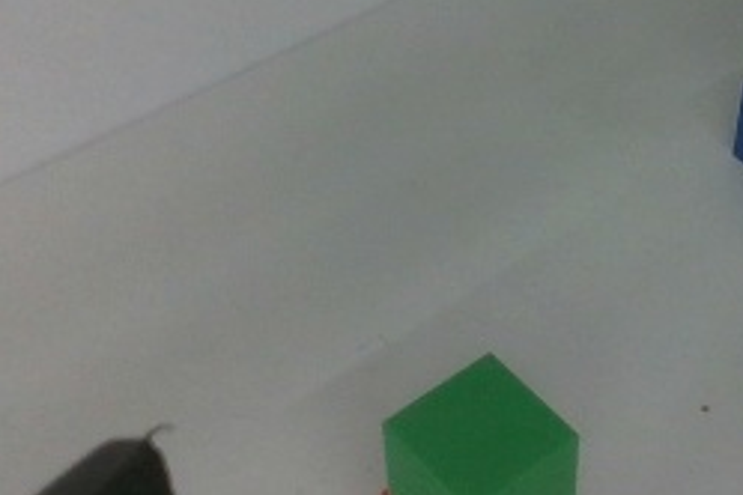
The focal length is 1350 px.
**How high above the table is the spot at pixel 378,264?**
0.0 centimetres

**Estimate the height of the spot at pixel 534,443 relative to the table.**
10.4 centimetres

